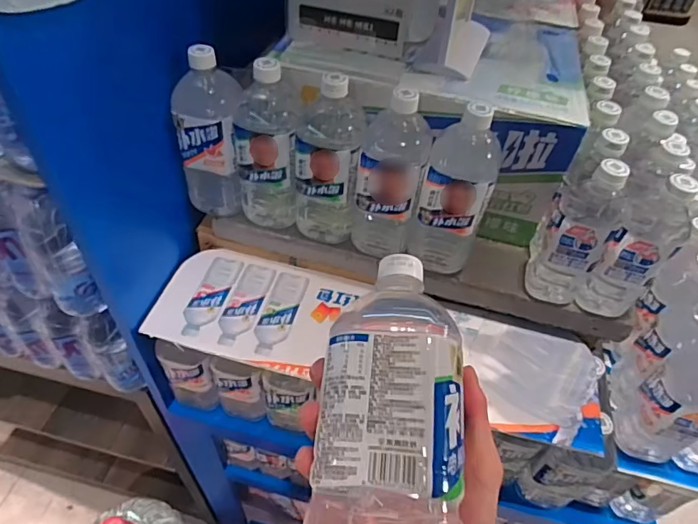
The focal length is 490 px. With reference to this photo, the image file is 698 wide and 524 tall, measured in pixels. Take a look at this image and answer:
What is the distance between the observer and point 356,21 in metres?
0.563

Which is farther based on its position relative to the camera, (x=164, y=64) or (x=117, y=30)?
(x=164, y=64)

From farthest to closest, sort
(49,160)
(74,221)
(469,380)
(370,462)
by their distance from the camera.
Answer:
1. (74,221)
2. (49,160)
3. (469,380)
4. (370,462)

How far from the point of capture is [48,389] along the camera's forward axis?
3.808ft

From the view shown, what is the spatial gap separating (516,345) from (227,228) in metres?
0.443

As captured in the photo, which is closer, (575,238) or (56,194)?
(56,194)

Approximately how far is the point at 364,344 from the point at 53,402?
118.3 cm

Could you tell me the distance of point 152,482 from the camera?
4.641ft

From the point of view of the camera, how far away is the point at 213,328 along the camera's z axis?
65.9cm

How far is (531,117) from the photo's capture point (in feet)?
1.825

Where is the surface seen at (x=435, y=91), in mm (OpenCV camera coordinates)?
(105, -207, 589)

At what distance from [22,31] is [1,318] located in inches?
20.26

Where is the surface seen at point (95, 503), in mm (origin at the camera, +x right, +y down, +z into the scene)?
(-772, 737, 1481)

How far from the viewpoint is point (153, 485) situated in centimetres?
141.3

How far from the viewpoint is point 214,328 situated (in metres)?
0.660

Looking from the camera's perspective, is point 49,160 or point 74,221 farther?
point 74,221

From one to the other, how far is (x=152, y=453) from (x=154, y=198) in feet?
2.459

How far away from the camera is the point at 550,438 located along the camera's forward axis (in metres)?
0.585

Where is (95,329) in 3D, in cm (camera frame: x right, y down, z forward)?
(-35.7, 9.5, 68.3)

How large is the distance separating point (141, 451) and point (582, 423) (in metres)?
0.959

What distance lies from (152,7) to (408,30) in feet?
1.072

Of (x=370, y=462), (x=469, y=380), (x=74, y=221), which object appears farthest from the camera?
(x=74, y=221)

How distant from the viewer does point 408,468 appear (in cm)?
23.3
